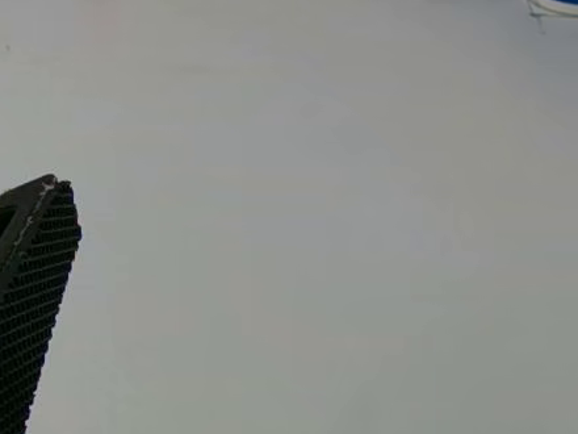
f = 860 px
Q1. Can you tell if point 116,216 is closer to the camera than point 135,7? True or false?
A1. True

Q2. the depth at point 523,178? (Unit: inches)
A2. 14.6 in

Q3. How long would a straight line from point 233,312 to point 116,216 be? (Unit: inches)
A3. 2.8 in

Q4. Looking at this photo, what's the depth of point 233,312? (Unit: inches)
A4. 11.9 in

